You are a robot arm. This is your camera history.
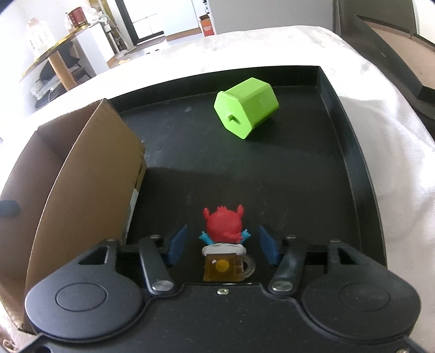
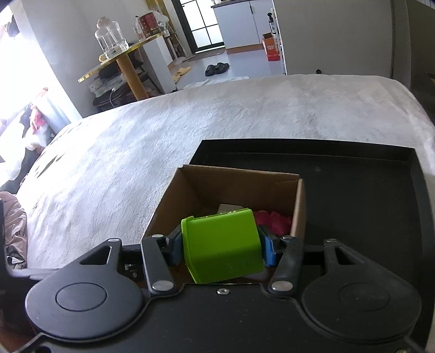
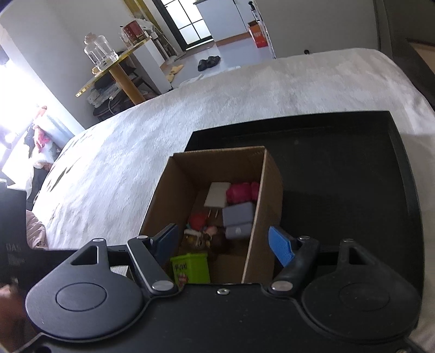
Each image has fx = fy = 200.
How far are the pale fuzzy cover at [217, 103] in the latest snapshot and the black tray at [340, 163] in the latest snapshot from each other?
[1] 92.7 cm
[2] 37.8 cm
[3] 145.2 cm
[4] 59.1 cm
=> [2]
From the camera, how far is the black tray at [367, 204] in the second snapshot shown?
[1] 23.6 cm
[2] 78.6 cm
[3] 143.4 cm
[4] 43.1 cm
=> [1]
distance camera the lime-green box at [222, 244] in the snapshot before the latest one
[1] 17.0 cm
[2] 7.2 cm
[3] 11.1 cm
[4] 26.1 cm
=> [3]
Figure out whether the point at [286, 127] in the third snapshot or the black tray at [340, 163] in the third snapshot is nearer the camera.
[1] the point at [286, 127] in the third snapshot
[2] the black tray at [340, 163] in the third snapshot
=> [2]
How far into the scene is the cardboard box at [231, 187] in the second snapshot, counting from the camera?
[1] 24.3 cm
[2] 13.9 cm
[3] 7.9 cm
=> [1]
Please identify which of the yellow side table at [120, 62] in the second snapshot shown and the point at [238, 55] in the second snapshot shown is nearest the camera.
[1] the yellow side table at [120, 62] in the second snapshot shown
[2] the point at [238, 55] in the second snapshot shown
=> [1]
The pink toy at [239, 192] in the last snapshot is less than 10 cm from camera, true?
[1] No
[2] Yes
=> [1]
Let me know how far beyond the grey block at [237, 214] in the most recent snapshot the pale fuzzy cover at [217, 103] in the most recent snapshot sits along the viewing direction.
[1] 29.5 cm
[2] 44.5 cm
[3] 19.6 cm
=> [1]
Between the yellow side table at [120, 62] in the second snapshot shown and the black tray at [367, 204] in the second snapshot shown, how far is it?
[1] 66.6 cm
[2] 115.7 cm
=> [2]
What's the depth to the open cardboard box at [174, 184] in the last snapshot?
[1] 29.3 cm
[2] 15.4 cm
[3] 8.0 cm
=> [1]
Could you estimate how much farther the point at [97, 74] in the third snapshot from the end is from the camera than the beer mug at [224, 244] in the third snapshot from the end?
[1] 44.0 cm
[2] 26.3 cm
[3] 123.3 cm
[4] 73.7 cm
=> [3]
